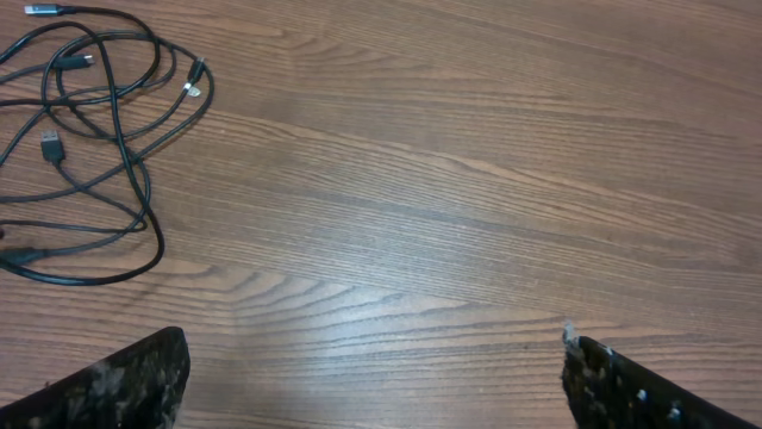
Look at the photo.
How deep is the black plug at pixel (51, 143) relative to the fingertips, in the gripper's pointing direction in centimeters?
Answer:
Around 27.3 centimeters
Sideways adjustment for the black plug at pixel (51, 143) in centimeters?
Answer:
Left by 30.3 centimeters
